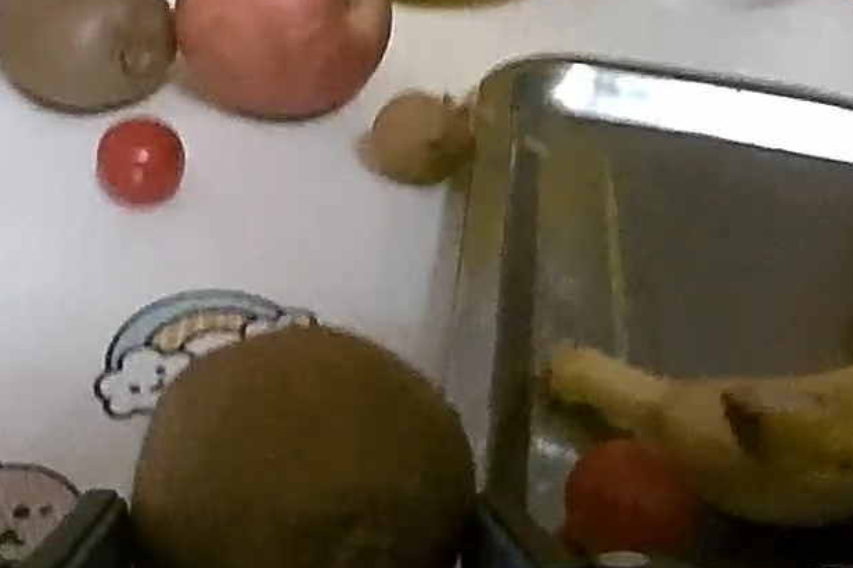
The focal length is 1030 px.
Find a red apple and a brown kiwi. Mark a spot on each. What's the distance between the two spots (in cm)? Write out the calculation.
Red apple: pixel (283, 10), depth ≈ 30.0 cm
Brown kiwi: pixel (305, 485), depth ≈ 13.3 cm
Gap in the image plane ≈ 10.5 cm
Depth gap = 30.0 − 13.3 = 16.7 cm
Distance = √(gap in the image plane² + depth gap²) = √(10.5² + 16.7²) = 19.7 cm
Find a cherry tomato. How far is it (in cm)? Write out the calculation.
Pixel: (136, 161)
Edges: (141, 118), (141, 207)
Span in pixels = 207 − 118 = 89 px
Physical span ≈ 2.5 cm
Depth = focal length × physical span ÷ span in pixels = 1030 × 2.5 ÷ 89 = 28.9 cm
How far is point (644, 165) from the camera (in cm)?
32.4
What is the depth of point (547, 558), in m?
0.116
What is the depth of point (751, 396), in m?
0.178
